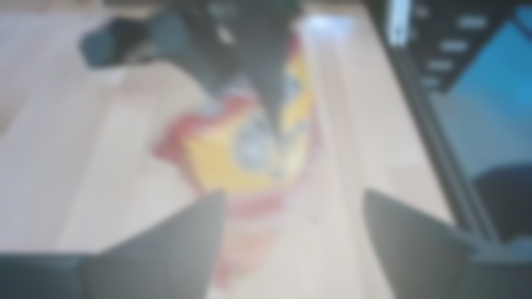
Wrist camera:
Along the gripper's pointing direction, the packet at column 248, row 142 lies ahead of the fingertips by 4.6 cm.
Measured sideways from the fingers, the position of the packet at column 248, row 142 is 2.1 cm left.
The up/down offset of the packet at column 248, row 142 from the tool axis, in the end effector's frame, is 0.9 cm up.
